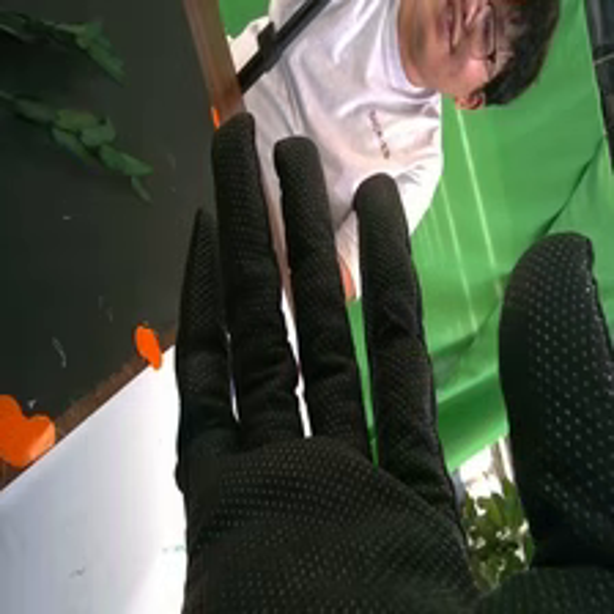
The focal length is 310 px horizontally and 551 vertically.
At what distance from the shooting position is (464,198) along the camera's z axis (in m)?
1.37

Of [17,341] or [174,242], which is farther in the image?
[174,242]

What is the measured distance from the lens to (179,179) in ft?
0.97

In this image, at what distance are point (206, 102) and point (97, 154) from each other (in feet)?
0.65

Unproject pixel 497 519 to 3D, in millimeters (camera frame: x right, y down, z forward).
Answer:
(1580, 1018, 2589)

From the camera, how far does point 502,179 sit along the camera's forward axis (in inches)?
51.75

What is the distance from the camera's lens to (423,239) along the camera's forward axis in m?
1.43

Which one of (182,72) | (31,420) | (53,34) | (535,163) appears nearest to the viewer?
(31,420)

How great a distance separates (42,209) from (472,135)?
1.46m

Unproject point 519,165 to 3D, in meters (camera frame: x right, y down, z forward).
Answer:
(0.876, -0.327, 1.285)

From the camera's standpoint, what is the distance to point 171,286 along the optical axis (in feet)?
0.82

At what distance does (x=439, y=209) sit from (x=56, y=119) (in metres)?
1.43

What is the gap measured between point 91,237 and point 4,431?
81 millimetres

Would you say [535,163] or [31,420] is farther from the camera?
[535,163]

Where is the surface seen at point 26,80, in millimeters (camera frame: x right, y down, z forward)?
(-163, -72, 177)

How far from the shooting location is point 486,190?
4.400 feet

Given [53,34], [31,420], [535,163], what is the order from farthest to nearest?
1. [535,163]
2. [53,34]
3. [31,420]

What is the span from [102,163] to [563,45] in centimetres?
151.9

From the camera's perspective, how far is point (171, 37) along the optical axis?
1.118ft

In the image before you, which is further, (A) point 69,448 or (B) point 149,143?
(B) point 149,143

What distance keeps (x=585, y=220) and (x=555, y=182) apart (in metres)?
0.14

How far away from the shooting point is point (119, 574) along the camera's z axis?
0.16 meters

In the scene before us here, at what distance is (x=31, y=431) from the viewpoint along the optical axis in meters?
0.14
